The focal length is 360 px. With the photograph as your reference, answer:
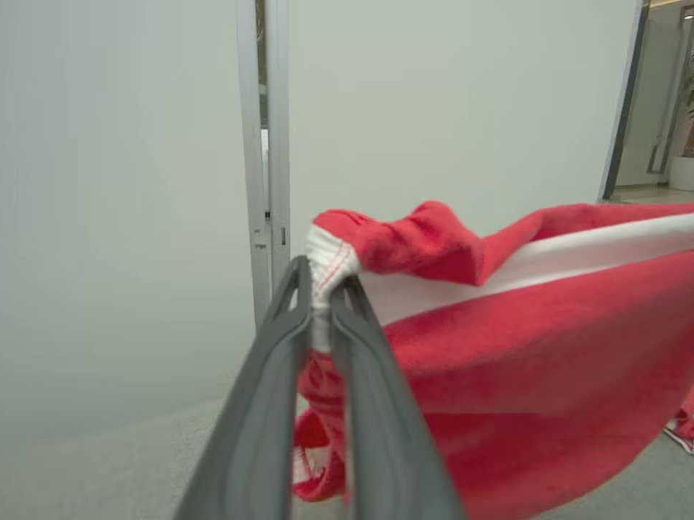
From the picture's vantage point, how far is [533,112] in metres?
0.85

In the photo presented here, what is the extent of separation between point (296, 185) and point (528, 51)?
0.61 metres

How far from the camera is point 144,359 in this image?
24.56 inches

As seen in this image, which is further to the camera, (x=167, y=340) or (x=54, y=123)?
(x=167, y=340)

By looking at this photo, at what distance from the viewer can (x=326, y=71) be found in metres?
0.61

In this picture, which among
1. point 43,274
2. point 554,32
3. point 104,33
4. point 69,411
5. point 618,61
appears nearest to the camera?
point 104,33

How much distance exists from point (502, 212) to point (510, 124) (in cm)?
20.8

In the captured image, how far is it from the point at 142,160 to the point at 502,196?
31.22 inches

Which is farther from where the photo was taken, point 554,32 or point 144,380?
point 554,32

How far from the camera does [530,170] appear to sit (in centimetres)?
90.9

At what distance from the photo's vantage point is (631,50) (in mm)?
909

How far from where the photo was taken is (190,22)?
496 millimetres

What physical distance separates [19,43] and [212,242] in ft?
1.29

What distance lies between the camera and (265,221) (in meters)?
0.65

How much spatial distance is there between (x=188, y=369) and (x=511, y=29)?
97.0 centimetres

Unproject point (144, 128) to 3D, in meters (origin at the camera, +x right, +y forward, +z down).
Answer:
(-0.316, 0.513, -0.208)

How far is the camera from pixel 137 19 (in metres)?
0.47

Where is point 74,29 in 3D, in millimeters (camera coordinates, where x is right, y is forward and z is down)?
(-384, 435, -326)

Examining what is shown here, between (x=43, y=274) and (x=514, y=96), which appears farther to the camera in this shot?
(x=514, y=96)

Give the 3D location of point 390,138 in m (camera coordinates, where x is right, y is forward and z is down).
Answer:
(0.085, 0.709, -0.245)

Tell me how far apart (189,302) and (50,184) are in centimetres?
29.0

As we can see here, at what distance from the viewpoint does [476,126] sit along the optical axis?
2.611 feet

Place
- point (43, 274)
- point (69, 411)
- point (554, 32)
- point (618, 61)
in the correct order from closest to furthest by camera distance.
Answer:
point (43, 274) < point (69, 411) < point (554, 32) < point (618, 61)
